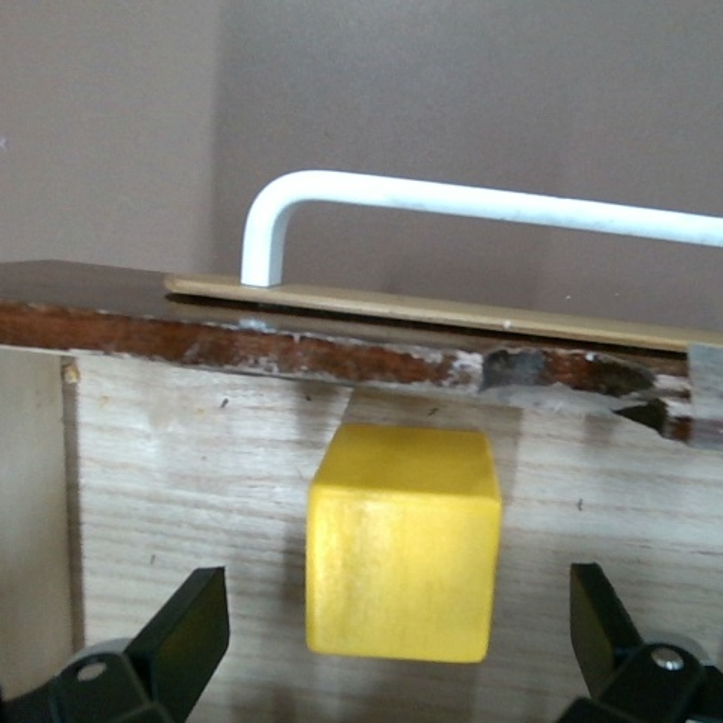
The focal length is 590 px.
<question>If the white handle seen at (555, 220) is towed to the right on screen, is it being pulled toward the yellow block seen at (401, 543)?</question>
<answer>no</answer>
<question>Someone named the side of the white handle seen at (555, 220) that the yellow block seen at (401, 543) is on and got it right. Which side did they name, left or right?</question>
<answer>left</answer>
